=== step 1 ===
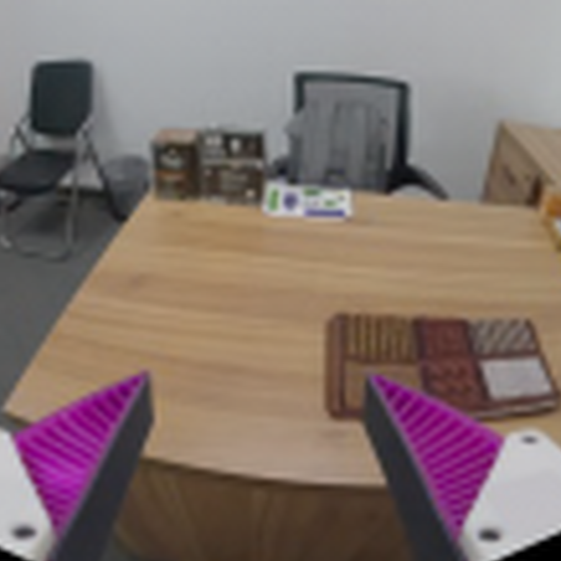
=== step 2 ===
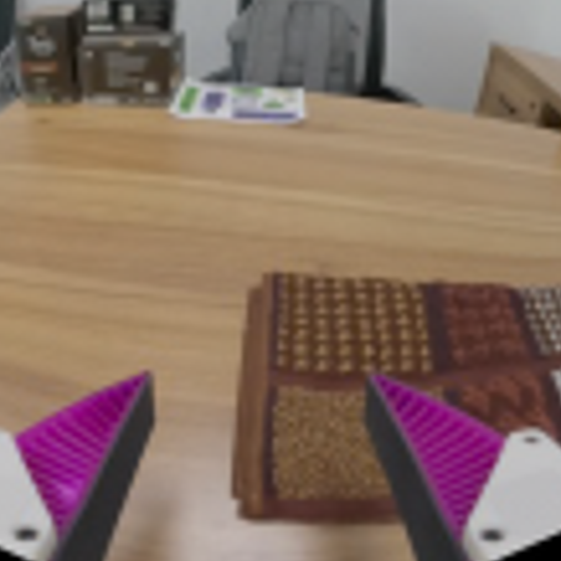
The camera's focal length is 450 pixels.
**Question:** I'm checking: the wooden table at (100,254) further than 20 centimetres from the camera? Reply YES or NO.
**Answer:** YES.

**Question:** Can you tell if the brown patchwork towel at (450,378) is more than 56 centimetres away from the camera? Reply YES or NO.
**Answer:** NO.

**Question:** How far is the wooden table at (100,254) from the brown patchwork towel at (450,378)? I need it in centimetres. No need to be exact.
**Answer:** 30 centimetres.

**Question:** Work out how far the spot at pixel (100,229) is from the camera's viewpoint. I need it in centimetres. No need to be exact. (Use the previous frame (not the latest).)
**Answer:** 217 centimetres.

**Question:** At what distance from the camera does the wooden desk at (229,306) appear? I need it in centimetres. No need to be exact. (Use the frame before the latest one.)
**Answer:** 74 centimetres.

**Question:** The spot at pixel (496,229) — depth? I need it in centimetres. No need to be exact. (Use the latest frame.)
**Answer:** 46 centimetres.

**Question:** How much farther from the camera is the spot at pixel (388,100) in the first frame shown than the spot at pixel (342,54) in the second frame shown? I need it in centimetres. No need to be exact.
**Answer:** 43 centimetres.

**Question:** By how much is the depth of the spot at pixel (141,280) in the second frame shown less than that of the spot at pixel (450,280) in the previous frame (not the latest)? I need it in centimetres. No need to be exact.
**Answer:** 45 centimetres.

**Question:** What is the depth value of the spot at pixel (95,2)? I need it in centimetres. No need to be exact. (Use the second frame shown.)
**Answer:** 49 centimetres.

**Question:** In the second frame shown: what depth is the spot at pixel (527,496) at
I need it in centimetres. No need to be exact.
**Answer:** 8 centimetres.

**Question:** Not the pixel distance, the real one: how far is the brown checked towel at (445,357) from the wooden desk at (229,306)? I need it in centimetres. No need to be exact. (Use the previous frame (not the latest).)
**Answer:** 35 centimetres.

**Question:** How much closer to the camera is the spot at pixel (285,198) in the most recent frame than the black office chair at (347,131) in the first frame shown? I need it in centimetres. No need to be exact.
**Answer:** 91 centimetres.

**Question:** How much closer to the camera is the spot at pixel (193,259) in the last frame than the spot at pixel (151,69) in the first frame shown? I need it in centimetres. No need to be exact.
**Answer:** 149 centimetres.

